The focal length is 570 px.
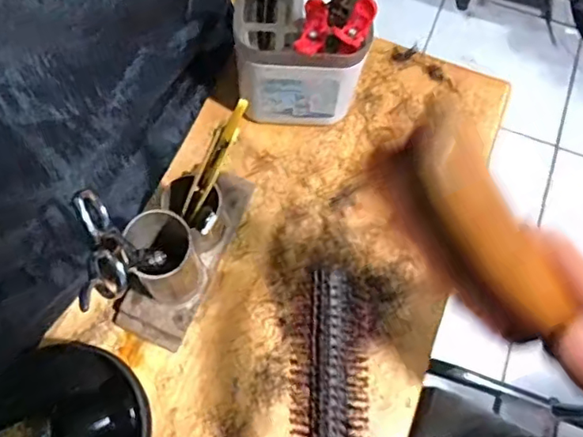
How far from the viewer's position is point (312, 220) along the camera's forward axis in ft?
1.384

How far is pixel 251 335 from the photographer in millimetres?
397

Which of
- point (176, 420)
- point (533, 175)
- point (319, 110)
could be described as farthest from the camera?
point (533, 175)

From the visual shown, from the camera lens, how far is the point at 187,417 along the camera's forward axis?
376mm

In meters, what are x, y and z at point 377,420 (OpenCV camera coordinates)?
(0.054, 0.129, 0.380)

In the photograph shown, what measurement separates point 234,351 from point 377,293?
10.7 centimetres

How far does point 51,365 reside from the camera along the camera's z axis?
34.7cm

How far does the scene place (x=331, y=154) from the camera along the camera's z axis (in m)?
0.444

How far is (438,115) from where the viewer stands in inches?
18.34

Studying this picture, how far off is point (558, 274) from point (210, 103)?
0.939ft

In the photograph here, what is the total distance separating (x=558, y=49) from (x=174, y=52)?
1473 millimetres

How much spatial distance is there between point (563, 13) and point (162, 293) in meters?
1.548

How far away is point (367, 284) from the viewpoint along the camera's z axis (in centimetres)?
40.8

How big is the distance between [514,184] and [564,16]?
1.628 feet

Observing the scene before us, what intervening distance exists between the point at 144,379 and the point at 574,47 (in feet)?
5.111

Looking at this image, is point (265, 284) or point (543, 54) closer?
point (265, 284)

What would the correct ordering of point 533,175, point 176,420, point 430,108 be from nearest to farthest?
point 176,420 → point 430,108 → point 533,175

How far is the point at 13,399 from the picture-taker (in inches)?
13.28

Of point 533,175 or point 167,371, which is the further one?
point 533,175

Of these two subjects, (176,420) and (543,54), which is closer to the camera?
(176,420)

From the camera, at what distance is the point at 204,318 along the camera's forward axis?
1.302ft

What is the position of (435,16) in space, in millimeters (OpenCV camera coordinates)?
(405, -576, 1590)

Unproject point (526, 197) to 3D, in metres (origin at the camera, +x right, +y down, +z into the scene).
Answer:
(0.600, -0.057, 1.491)
